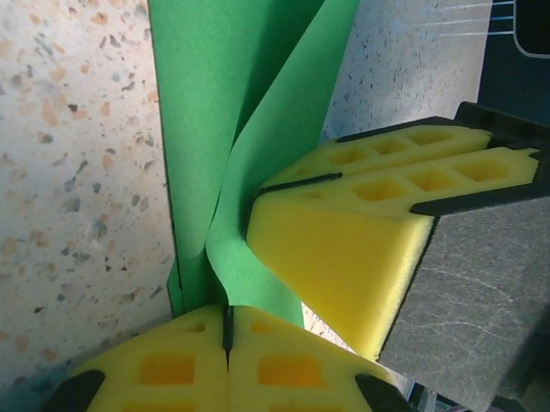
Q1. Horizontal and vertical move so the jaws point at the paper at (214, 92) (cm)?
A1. 0.3cm left and 5.2cm up, then it's aligned.

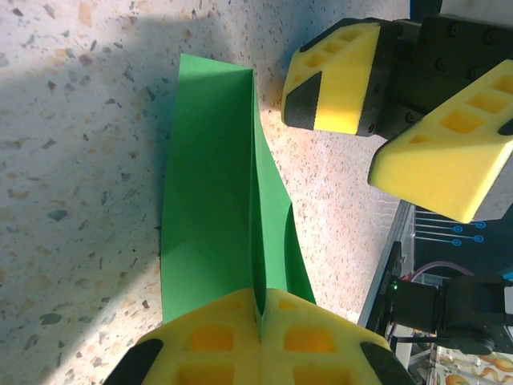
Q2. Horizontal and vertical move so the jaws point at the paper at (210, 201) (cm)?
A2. 1.9cm left and 1.6cm up, then it's aligned.

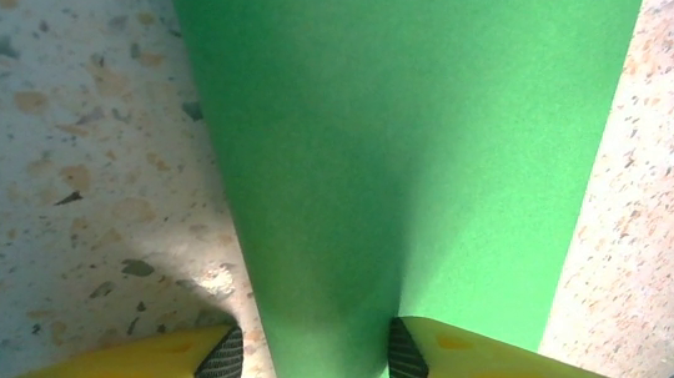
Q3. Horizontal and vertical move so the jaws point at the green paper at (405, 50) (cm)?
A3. 1.4cm right and 5.4cm up, then it's aligned.

